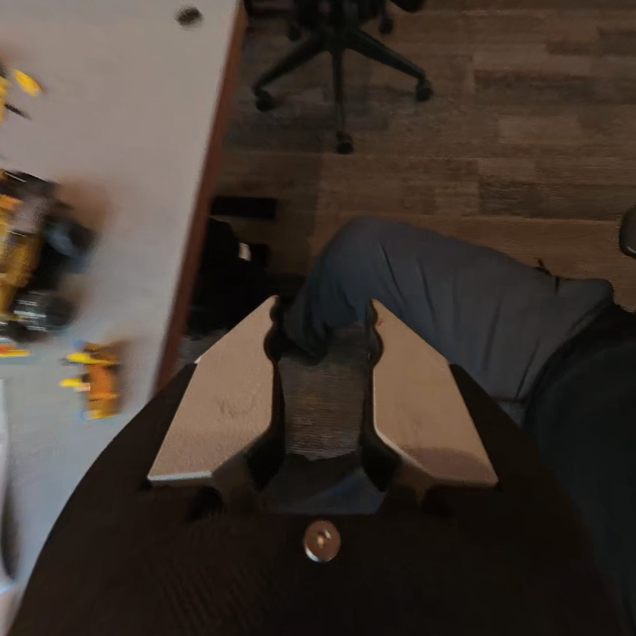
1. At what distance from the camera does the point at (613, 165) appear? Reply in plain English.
Its depth is about 42.6 inches.
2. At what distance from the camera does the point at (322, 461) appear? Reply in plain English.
Its depth is about 17.0 inches.
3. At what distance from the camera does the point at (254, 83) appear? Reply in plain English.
Its depth is about 47.0 inches.
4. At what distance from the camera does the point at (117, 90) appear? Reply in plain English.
Its depth is about 16.0 inches.
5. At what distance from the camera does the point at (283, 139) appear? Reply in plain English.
Its depth is about 48.1 inches.
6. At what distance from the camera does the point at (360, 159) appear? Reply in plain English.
Its depth is about 46.1 inches.
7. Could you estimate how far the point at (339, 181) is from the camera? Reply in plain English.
The camera is 45.4 inches from the point at (339, 181).
